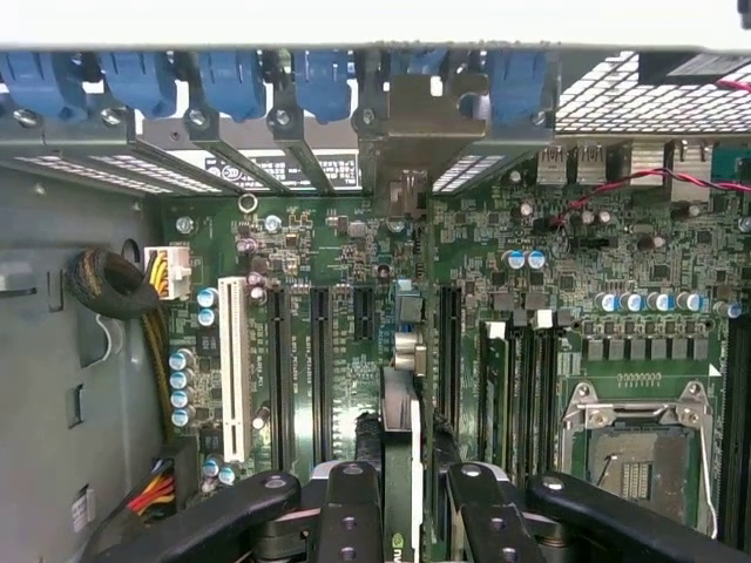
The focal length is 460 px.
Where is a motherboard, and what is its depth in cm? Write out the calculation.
Position in the image: (572, 325)
Edge pixels: (168, 309), (728, 355)
Size in pixels = sqrt((728 - 168)^2 + (355 - 309)^2) = 562 px
Real size: about 27.6 cm
Depth = focal length * real size / size in pixels = 460 * 27.6 / 562 = 22.6 cm
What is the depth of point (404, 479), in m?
0.130
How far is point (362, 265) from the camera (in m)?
0.221
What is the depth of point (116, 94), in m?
0.098
